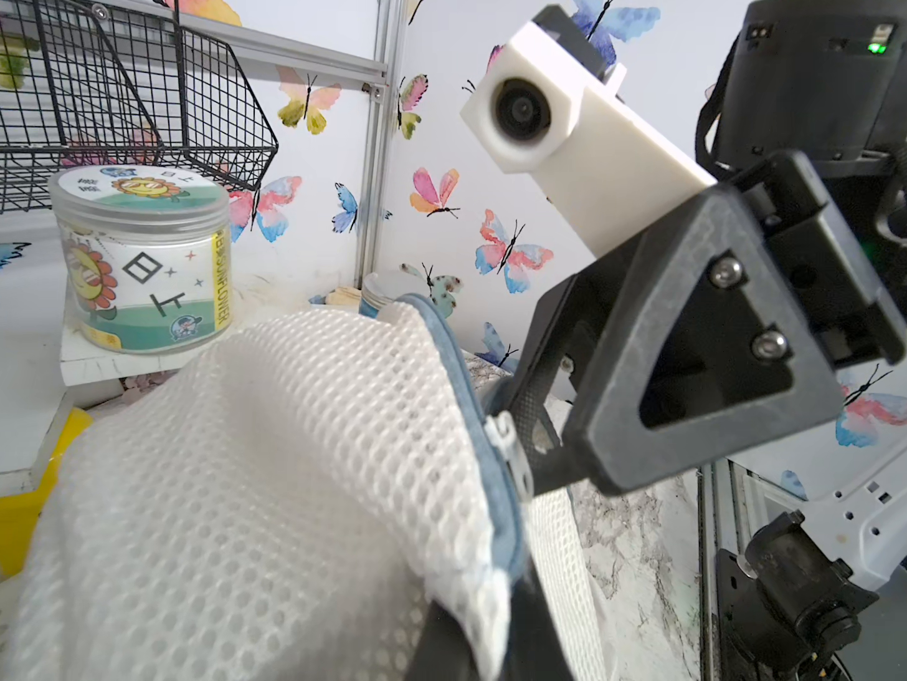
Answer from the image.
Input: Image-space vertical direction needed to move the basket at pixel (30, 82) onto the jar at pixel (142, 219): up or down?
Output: down
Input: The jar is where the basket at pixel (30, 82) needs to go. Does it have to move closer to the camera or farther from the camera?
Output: closer
